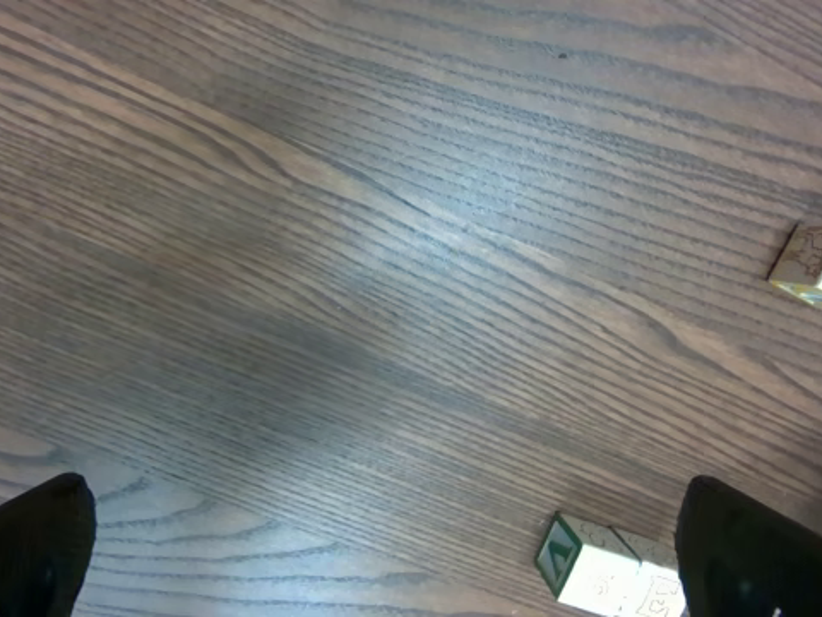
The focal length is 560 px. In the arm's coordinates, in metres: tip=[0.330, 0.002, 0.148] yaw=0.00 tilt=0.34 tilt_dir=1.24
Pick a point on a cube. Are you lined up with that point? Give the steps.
Cube: pixel (651, 588)
Going straight down, the gripper lands at: (334, 337)
Gap right in the picture ≈ 0.144 m
Gap up in the picture ≈ -0.113 m
Picture right, in the arm's axes = (cos(yaw), sin(yaw)) = (cos(0.00), sin(0.00)) = (1.000, 0.000)
Picture up, in the arm's axes = (-sin(yaw), cos(yaw)) = (0.000, 1.000)
Move = gap right × picture right + gap up × picture up = 0.144 × (1.000, 0.000) + (-0.113) × (0.000, 1.000) = (0.144, -0.113) m
Goal = tip + move = (0.330, 0.002) + (0.144, -0.113) = (0.474, -0.111) m
Distance to move = √(0.144² + (-0.113)²) = 0.183 m
Lined up (within 0.02 m)? 0.183 ≥ 0.02, so no
